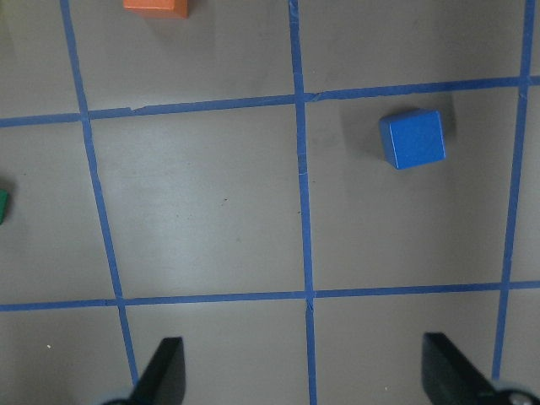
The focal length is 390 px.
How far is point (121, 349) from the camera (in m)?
0.529
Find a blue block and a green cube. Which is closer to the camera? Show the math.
Blue block: at (411, 135), depth ≈ 38.5 cm
Green cube: at (4, 194), depth ≈ 47.4 cm
Compare the depths: 38.5 < 47.4
Answer: blue block
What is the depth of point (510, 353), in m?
0.504
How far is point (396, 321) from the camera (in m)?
0.500
